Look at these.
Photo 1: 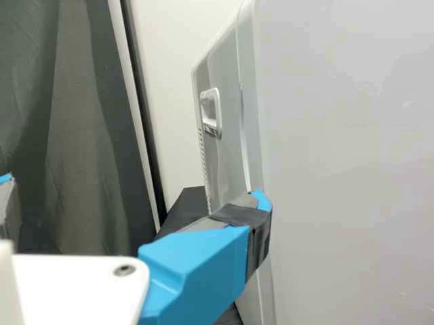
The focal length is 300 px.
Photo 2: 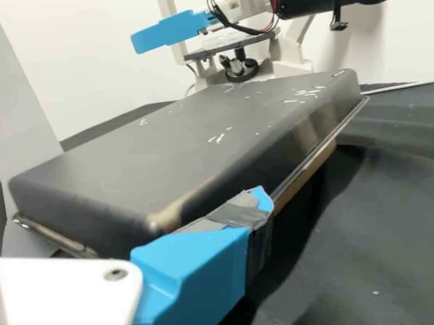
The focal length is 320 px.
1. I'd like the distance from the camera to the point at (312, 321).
About 0.228 meters
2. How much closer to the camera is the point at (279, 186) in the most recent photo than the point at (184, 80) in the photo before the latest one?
0.872 meters
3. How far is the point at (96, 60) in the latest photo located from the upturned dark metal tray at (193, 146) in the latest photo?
About 0.895 meters
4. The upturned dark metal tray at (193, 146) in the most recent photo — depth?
About 0.283 meters
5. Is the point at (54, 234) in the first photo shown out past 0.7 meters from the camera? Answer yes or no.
Yes
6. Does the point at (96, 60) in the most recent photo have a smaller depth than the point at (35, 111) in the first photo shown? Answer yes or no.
No
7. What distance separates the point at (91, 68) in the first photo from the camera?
About 0.950 meters
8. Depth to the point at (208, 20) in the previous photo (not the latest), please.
About 1.076 meters
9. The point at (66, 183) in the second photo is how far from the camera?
About 0.279 meters
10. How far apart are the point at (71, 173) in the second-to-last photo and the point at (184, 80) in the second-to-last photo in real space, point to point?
About 0.511 meters
